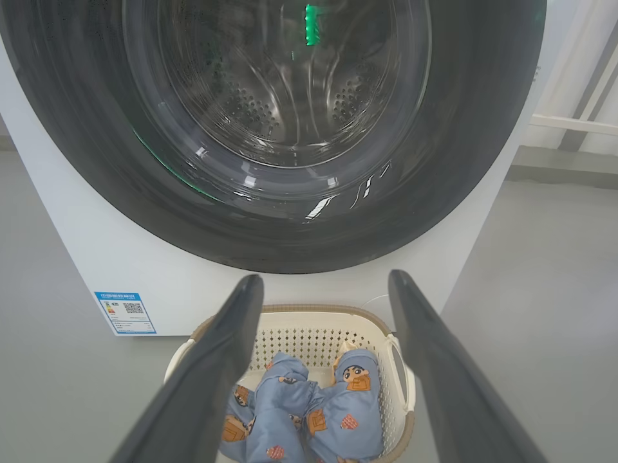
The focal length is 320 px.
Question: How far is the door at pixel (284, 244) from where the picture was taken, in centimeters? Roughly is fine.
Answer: 41 centimeters or so.

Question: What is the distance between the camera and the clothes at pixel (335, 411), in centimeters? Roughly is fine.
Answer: The camera is 42 centimeters from the clothes at pixel (335, 411).

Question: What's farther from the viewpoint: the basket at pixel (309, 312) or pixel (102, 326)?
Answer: Pixel (102, 326) lies farther out.

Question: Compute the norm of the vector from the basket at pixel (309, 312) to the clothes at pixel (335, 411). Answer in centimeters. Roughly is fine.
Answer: Around 14 centimeters.

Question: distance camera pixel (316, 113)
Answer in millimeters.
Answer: It's about 388 millimeters away.

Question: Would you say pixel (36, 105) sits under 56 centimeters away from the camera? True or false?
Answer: true

